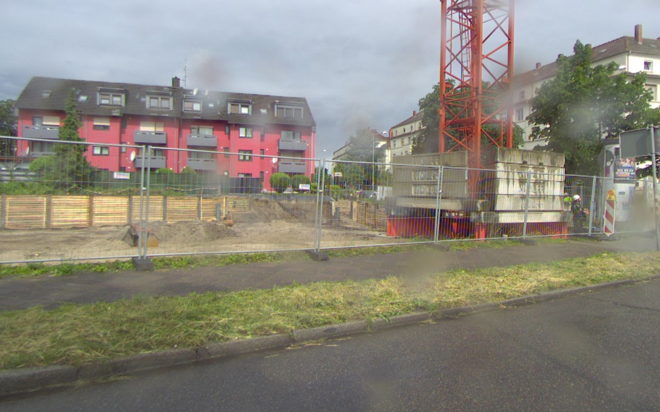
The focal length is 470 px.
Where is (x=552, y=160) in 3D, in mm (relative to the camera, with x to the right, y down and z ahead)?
(8281, -1624, 17543)

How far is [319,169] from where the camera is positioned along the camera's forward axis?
9.50 m

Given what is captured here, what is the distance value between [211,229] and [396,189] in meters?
16.8

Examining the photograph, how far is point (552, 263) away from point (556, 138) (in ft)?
62.3

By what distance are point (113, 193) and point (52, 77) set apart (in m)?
26.0

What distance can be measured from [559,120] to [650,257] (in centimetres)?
1977

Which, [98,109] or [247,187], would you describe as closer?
[247,187]

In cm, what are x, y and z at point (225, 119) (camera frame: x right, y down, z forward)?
(-1308, -1041, 5760)

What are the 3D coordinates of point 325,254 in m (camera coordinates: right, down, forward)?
(-0.09, 0.93, 9.53)

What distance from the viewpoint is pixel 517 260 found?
9419 mm

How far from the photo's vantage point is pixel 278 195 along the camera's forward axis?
48709 millimetres

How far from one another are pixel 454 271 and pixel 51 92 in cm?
5747

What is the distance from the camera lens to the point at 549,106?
24.7 m

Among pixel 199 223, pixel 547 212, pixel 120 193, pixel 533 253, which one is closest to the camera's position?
pixel 533 253

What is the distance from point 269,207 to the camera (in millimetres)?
46795

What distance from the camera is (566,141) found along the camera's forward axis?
25.1 meters

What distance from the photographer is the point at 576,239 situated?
13.8 m

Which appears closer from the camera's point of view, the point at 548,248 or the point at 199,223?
the point at 548,248

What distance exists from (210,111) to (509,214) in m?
46.5

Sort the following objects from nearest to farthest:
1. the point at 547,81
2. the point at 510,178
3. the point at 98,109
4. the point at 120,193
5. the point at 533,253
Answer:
the point at 533,253 < the point at 510,178 < the point at 547,81 < the point at 120,193 < the point at 98,109

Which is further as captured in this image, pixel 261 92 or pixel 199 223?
pixel 261 92

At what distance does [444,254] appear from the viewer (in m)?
10.1

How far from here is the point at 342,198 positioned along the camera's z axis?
52628 millimetres
